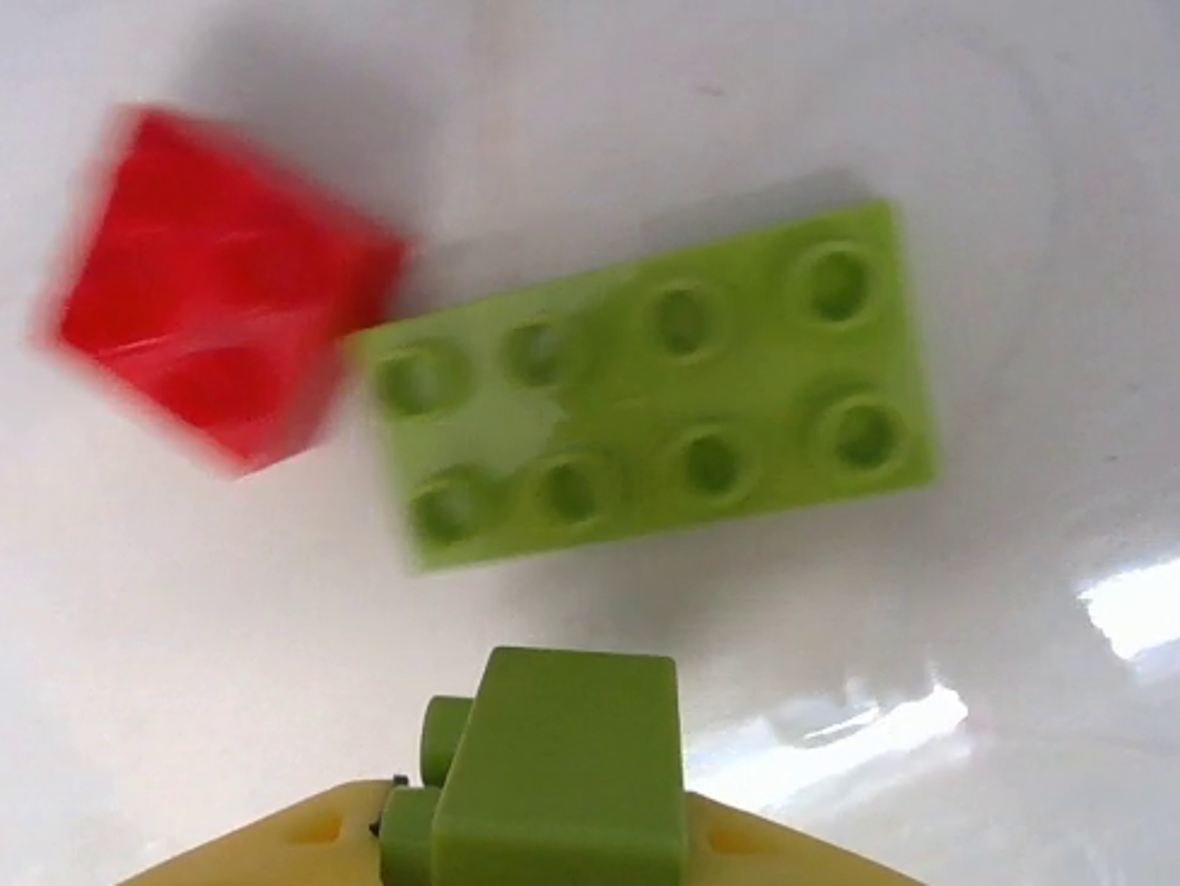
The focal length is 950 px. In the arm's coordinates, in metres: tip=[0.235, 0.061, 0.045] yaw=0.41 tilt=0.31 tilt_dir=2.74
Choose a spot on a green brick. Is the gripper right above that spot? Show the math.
Green brick: at (561, 817)
Where the gripper would land: (532, 841)
Offset right in the image ≈ 0.007 m
Offset up in the image ≈ 0.018 m
Image right, in the arm's axes = (cos(yaw), sin(yaw)) = (cos(0.41), sin(0.41)) = (0.917, 0.399)
Image up, in the arm's axes = (-sin(yaw), cos(yaw)) = (-0.399, 0.917)
Move = offset right * image right + offset up * image up = 0.007 * (0.917, 0.399) + 0.018 * (-0.399, 0.917) = (-0.001, 0.019) m
Goal = tip + move = (0.235, 0.061) + (-0.001, 0.019) = (0.234, 0.080) m
Length of the move = sqrt((-0.001)^2 + 0.019^2) = 0.019 m
Lined up (within 0.02 m)? 0.019 < 0.02, so yes
